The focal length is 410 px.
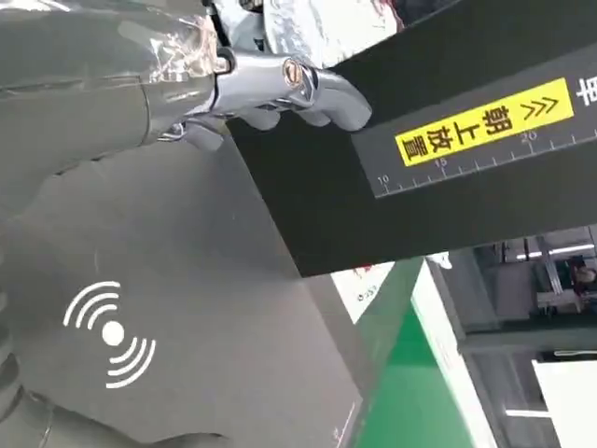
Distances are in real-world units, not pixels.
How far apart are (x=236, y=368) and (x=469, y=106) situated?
239 mm

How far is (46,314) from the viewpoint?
19.0cm

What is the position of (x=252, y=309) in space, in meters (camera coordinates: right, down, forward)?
(-0.038, 0.069, 0.326)

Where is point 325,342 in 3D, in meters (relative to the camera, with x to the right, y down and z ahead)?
(0.026, 0.119, 0.411)

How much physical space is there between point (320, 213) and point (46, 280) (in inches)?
8.37

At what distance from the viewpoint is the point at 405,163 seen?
296mm

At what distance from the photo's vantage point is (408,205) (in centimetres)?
30.9

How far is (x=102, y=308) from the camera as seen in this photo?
216 millimetres

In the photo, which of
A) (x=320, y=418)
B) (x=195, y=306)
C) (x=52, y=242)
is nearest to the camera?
(x=52, y=242)

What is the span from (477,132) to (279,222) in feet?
0.576

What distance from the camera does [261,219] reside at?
358 mm

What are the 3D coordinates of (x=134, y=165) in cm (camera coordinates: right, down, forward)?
(-10.6, -3.8, 25.4)

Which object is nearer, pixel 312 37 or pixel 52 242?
pixel 52 242

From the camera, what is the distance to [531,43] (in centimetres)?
23.7

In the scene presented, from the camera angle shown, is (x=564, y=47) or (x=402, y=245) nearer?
(x=564, y=47)

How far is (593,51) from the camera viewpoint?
22.8cm

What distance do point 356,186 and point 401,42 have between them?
0.344 feet

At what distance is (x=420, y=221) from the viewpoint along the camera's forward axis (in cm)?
31.0

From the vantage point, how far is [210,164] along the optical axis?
0.317 metres

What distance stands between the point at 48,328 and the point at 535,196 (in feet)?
0.968

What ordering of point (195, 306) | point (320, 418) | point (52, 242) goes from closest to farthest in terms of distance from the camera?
1. point (52, 242)
2. point (195, 306)
3. point (320, 418)

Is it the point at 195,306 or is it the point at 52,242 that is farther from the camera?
the point at 195,306

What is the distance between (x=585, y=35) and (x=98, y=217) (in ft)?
0.935
